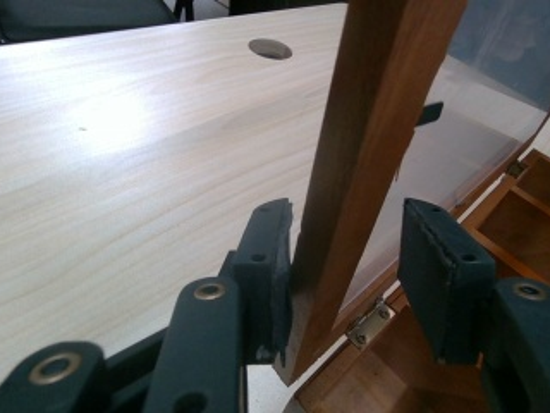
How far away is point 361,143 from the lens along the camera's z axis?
0.196 feet

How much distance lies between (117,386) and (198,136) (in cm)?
24.6

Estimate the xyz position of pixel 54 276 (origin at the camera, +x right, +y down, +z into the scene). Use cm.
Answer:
(-11.1, 3.5, 19.9)

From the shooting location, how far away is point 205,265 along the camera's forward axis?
216mm

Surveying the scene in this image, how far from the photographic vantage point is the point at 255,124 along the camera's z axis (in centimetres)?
31.6

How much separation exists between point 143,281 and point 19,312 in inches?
2.13

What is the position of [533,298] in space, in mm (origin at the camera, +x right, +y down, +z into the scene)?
(44, 16, 59)

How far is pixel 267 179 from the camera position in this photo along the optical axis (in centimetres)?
27.2

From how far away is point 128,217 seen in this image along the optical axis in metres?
0.231

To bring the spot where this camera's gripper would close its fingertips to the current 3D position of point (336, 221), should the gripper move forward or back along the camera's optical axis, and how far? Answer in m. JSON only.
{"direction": "back", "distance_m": 0.043}

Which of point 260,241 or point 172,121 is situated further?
point 172,121

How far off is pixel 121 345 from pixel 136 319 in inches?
0.54

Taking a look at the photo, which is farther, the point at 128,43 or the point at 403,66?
the point at 128,43

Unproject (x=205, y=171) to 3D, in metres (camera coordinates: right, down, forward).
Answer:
(-0.048, -0.025, 0.269)

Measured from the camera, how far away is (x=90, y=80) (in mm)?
321

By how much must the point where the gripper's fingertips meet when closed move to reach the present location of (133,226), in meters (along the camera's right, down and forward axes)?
(-0.103, 0.004, 0.116)

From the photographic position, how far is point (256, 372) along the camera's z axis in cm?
17.9

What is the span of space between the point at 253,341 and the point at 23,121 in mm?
273

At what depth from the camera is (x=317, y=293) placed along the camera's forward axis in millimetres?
83

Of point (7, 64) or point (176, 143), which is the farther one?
point (7, 64)

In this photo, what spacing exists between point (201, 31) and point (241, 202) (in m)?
0.259

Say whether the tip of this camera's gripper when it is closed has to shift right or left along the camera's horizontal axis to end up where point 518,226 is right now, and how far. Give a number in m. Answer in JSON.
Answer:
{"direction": "right", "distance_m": 0.136}

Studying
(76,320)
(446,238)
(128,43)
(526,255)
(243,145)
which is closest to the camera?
(446,238)

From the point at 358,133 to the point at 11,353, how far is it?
186 mm

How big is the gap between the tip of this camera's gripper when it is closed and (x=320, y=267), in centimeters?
3.6

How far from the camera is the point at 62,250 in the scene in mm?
210

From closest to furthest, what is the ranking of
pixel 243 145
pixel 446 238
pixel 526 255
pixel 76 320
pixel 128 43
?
pixel 446 238
pixel 76 320
pixel 526 255
pixel 243 145
pixel 128 43
